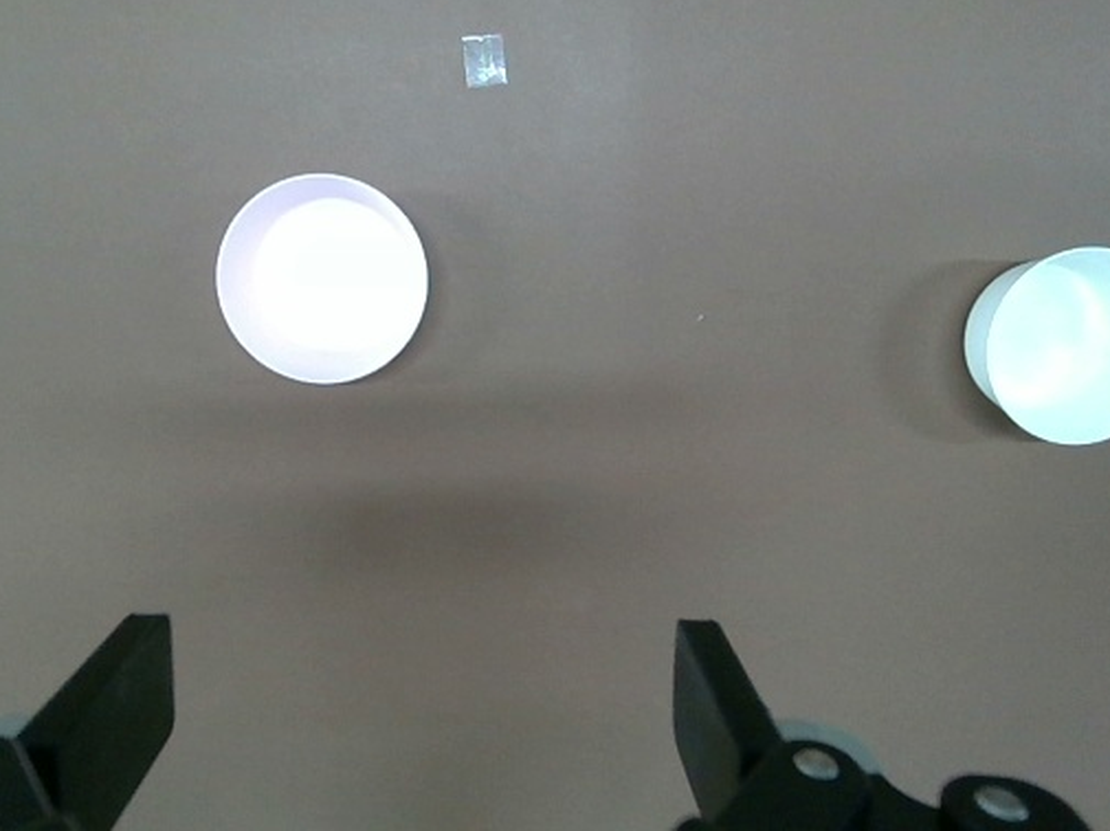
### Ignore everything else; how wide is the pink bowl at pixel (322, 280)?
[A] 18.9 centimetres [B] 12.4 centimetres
B

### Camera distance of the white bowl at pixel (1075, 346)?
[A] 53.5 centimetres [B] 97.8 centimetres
A

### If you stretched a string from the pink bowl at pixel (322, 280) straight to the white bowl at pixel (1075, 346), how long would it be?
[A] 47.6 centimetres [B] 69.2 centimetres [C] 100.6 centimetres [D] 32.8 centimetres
A

